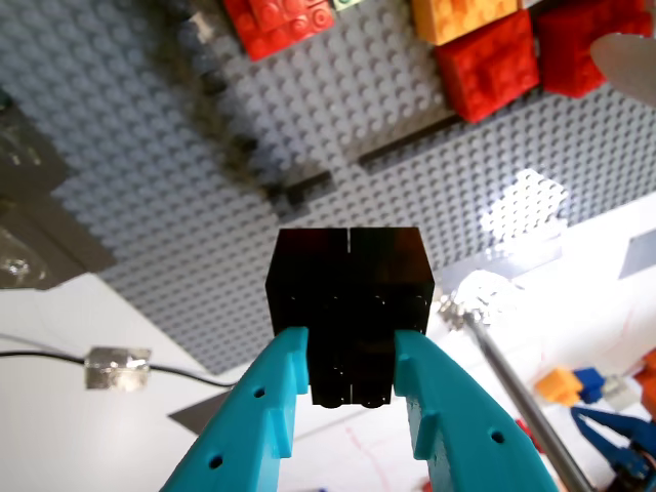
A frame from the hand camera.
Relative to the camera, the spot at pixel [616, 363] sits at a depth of 0.418 m.
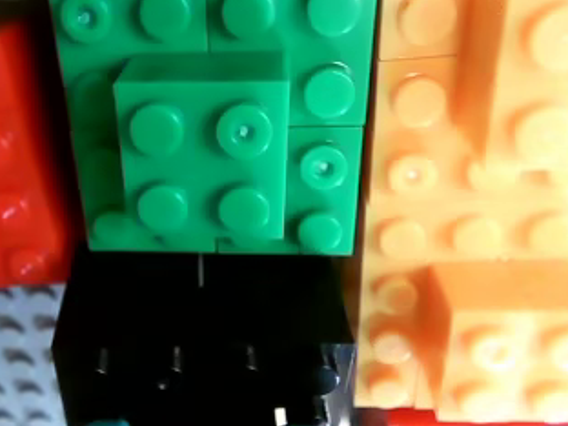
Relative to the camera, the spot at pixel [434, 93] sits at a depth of 0.073 m.
